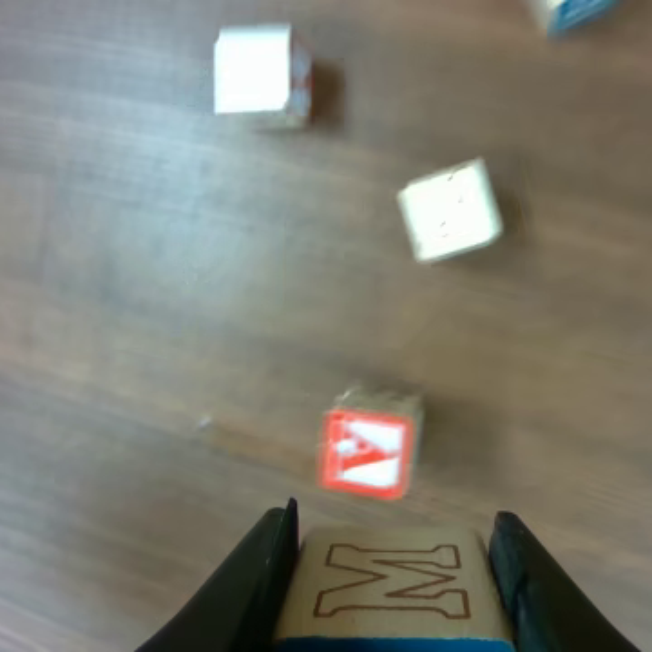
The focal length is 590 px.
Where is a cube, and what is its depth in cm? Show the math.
Location: (448, 205)
Endpoints: (407, 225), (493, 199)
Apparent size = sqrt((493 - 407)**2 + (225 - 199)**2) = 90 px
Actual size ~ 3.5 cm
Distance = focal length * actual size / apparent size = 590 * 3.5 / 90 = 22.9 cm
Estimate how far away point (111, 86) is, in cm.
28.2
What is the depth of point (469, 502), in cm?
27.0
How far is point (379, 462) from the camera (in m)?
0.213
